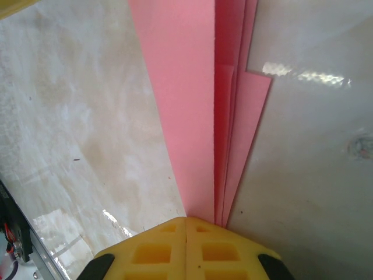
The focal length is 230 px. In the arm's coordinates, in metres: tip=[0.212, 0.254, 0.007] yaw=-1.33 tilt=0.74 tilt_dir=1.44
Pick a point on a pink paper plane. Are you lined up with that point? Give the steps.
Pink paper plane: pixel (192, 105)
Going straight down, the gripper lands at: (189, 227)
Gap right in the image ~ 0.004 m
Gap up in the image ~ 0.049 m
Image right, in the arm's axes = (cos(yaw), sin(yaw)) = (cos(-1.33), sin(-1.33)) = (0.238, -0.971)
Image up, in the arm's axes = (-sin(yaw), cos(yaw)) = (0.971, 0.238)
Move = gap right * image right + gap up * image up = 0.004 * (0.238, -0.971) + 0.049 * (0.971, 0.238) = (0.049, 0.008) m
New position = tip + move = (0.212, 0.254) + (0.049, 0.008) = (0.261, 0.262) m
Distance to move = sqrt(0.049**2 + 0.008**2) = 0.050 m
Lined up (within 0.02 m)? 0.050 >= 0.02, so no
